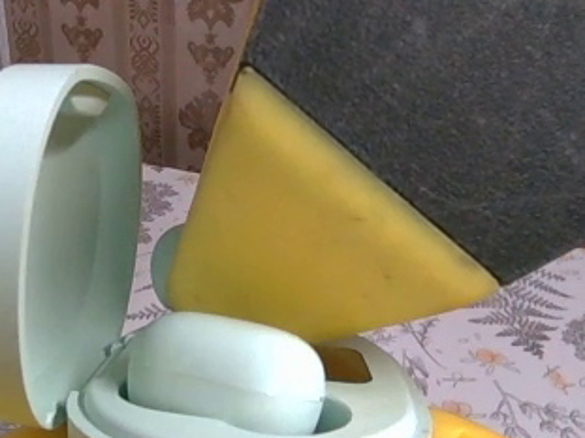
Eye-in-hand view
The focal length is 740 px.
If I want to set a napkin beside the seated earbud at (252,376) on the side facing the lid, which side of the seated earbud at (252,376) is that in the image, left or right? Left
If motion from the lid's position to the seated earbud at (252,376)'s position continued one more equal step, would it end up to the right or left of the seated earbud at (252,376)? Right
